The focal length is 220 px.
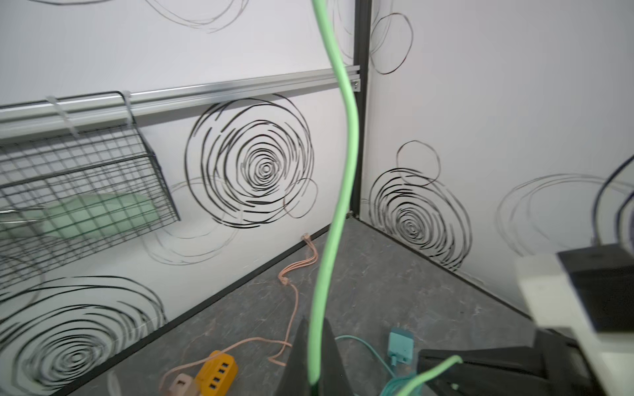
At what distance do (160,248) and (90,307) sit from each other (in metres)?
0.147

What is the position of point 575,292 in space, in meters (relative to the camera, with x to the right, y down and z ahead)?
(0.128, 0.042, 0.109)

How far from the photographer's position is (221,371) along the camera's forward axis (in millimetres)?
387

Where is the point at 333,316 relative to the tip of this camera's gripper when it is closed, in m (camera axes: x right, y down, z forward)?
(0.041, 0.182, 0.384)

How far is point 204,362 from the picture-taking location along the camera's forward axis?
1.380 feet

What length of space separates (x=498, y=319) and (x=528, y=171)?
281mm

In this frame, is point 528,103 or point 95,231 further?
point 528,103

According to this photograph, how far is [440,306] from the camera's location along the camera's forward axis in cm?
48.1

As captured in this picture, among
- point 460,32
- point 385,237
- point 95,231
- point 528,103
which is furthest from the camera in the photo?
point 385,237

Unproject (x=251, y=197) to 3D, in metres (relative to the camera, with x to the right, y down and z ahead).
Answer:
(-0.159, -0.010, 0.555)

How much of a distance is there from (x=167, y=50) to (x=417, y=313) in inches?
25.66

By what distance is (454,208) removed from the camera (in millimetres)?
549

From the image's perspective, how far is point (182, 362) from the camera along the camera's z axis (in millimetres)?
424

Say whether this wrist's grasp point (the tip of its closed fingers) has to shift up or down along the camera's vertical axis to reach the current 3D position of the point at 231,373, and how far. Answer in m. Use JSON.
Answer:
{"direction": "down", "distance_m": 0.230}

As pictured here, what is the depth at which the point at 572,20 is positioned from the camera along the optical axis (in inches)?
12.69

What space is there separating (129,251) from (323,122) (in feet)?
1.703

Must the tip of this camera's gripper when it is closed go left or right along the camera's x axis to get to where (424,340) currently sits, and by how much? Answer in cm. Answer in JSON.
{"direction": "right", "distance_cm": 21.3}

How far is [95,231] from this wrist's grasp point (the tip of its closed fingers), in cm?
26.8

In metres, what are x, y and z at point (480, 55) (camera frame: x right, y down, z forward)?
(0.310, -0.257, 0.415)

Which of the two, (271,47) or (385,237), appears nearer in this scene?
(271,47)

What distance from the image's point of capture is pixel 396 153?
0.627 metres

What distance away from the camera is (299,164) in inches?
24.11

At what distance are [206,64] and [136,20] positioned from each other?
9.9cm

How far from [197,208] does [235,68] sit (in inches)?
10.99

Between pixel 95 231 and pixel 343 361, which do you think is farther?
pixel 343 361

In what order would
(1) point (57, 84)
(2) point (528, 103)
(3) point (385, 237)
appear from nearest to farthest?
1. (1) point (57, 84)
2. (2) point (528, 103)
3. (3) point (385, 237)

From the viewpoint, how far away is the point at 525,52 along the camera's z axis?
369 millimetres
